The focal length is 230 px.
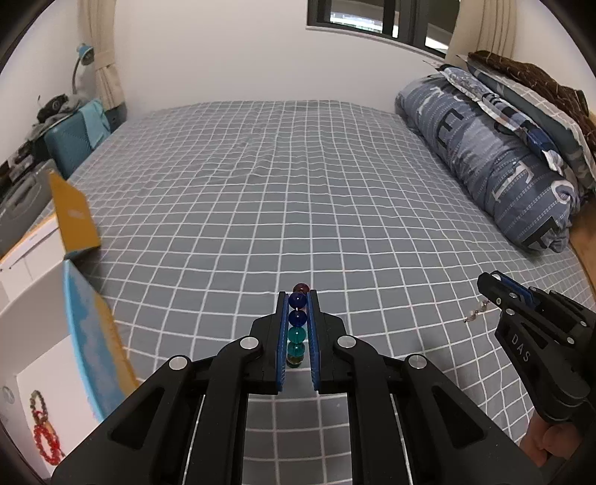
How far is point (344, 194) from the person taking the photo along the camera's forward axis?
514mm

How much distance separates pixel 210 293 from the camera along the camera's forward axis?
0.999ft

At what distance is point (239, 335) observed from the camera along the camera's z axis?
0.263m

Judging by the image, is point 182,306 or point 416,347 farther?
point 182,306

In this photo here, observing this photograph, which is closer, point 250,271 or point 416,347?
point 416,347

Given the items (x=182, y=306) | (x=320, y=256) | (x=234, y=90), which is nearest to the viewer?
(x=182, y=306)

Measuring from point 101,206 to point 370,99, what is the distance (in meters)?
1.149

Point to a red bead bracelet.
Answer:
(47, 444)

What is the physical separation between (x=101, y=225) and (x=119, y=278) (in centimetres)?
21.2

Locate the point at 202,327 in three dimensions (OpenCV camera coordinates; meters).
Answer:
(-0.122, 0.106, 0.266)

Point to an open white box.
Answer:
[41,336]

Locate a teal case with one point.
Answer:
(75, 138)

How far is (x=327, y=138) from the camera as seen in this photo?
2.376ft

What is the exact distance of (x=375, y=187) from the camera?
0.545 meters

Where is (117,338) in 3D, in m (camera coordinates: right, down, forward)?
(-0.243, 0.127, 0.221)

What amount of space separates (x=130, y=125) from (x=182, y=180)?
27.45 inches

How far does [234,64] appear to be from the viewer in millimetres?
764

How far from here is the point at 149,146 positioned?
67.1 centimetres

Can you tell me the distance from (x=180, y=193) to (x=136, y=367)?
396mm

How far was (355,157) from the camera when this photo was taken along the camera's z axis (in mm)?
656
